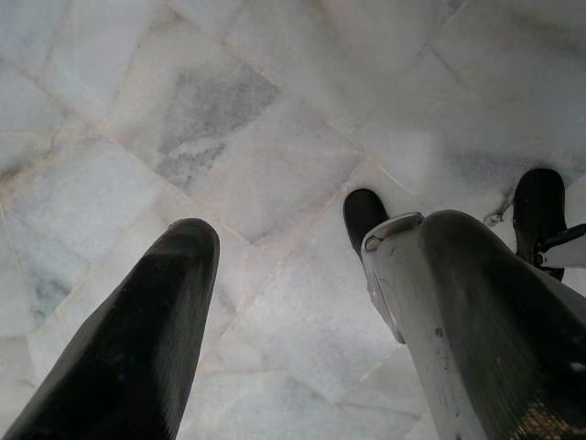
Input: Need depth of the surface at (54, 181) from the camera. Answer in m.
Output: 0.697 m
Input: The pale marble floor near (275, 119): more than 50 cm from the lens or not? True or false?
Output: true
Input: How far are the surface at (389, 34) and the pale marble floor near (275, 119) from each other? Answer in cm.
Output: 22.9 cm
